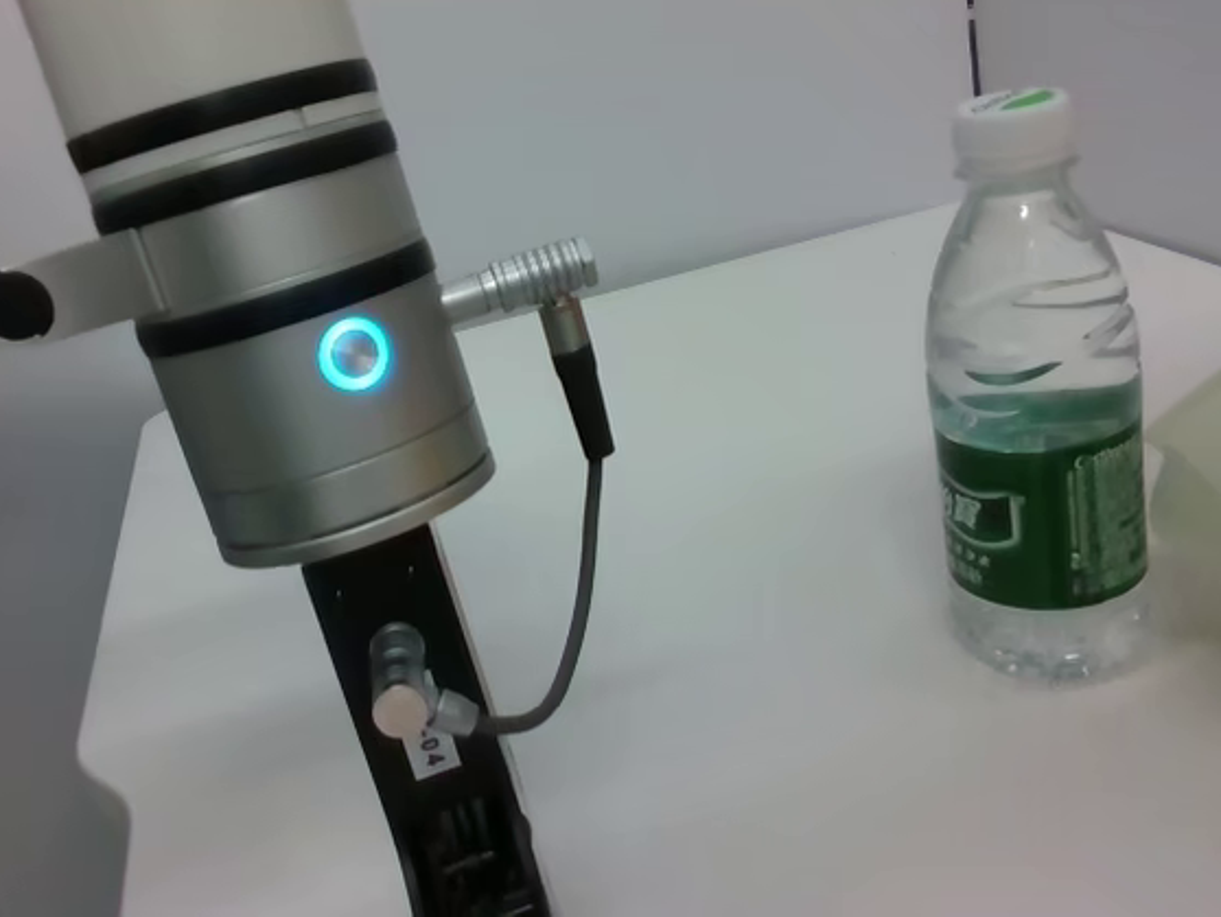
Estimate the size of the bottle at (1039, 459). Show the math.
Real size: about 17.8 cm
Edges: (1016, 93), (1053, 680)
Size in pixels = sqrt((1053 - 1016)^2 + (680 - 93)^2) = 588 px
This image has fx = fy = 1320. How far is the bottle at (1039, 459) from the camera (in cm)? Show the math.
Depth = focal length * real size / size in pixels = 1320 * 17.8 / 588 = 40.0 cm
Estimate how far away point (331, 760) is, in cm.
45.3
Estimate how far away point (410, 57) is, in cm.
84.2
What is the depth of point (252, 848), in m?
0.418
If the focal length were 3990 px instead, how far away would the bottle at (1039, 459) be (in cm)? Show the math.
Depth = focal length * real size / size in pixels = 3990 * 17.8 / 588 = 120.8 cm
